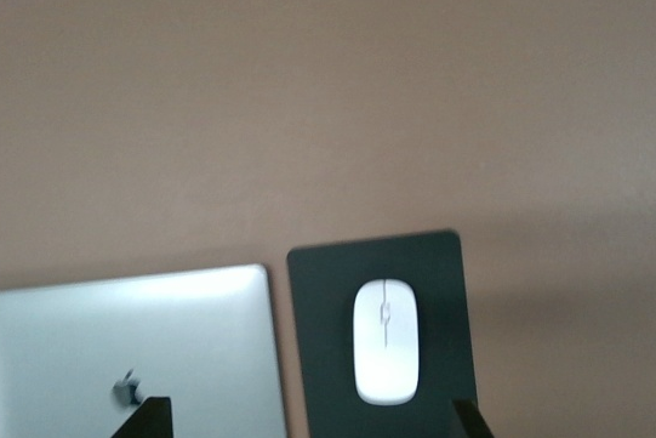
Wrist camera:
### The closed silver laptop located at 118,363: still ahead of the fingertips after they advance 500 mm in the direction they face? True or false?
False

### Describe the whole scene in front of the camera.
A silver laptop with an apple logo lies on a plain brown surface at the lower left. To its right is a dark mouse pad with a white computer mouse resting on it. Two dark gripper tips show at the bottom edge.

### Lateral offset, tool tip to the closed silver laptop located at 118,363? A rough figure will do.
207 mm left.

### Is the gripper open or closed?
The gripper is open.

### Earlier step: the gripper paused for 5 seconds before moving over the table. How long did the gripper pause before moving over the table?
5 seconds

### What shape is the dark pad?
A rectangle with rounded corners

